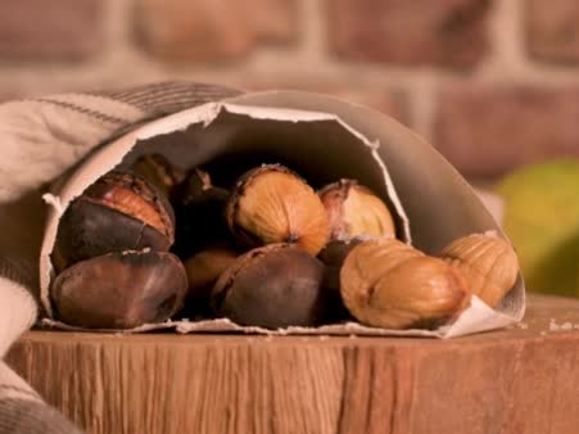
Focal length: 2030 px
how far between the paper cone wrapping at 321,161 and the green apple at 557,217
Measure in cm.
About 17.3 centimeters.
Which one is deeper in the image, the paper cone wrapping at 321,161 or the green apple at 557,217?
The green apple.
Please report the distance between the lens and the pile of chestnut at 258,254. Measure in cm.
About 51.3 centimeters.
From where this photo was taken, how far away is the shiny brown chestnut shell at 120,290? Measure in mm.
About 504 millimeters.
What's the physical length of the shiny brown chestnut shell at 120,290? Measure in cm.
About 3.4 centimeters.
